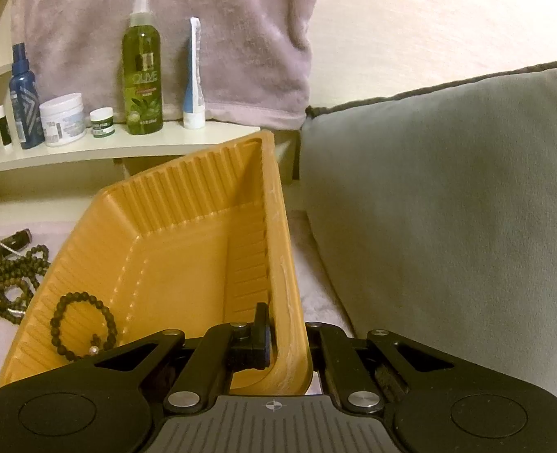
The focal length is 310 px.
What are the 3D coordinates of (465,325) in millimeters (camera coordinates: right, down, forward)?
(123, 63, 165)

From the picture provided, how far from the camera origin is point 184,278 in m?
0.245

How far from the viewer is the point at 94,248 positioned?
0.244 m

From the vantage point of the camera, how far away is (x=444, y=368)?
6.1 centimetres

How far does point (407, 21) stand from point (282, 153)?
0.286m

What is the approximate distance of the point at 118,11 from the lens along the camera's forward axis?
10.62 inches

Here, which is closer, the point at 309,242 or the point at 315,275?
the point at 315,275

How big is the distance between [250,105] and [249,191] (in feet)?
0.482

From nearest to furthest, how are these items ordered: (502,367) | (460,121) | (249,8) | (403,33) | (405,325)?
(502,367) → (460,121) → (405,325) → (249,8) → (403,33)

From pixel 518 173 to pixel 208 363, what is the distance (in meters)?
0.188

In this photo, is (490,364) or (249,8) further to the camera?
(249,8)

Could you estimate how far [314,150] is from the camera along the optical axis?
333 millimetres

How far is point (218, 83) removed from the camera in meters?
0.353

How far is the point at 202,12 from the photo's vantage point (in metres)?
0.293

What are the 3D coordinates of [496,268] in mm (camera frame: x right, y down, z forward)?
(133, 24, 151)

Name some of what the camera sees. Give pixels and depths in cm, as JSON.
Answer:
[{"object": "yellow tray", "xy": [176, 249], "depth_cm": 28.1}, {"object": "shelf", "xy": [102, 150], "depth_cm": 30.9}, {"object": "green bottle", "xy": [142, 76], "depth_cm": 29.7}]

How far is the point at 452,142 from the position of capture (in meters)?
0.180

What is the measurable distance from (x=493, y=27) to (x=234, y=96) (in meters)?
0.462
